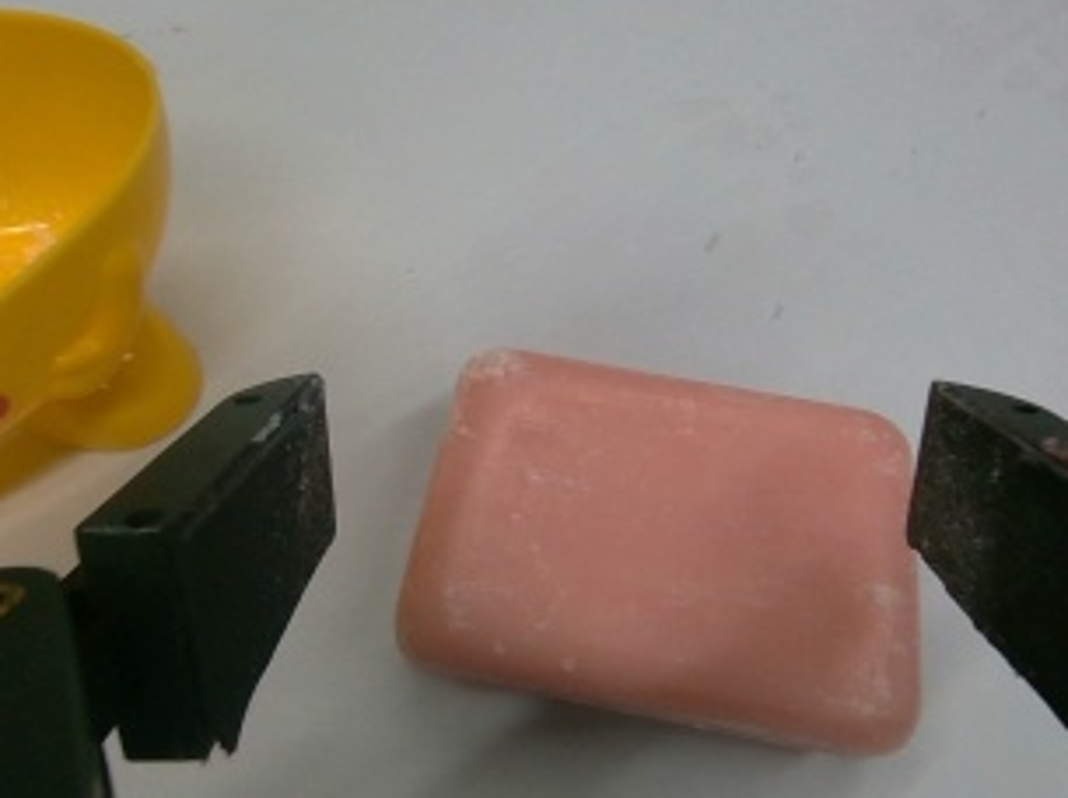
### Does the width of the pink rectangular soap bar at column 663, row 568 exceed 7 cm? Write 1 for yes and 0 for no.
0

### The pink rectangular soap bar at column 663, row 568 — depth? Round it.
11 cm

### What is the true length of the pink rectangular soap bar at column 663, row 568, not its size in pixels? Round it.
7 cm

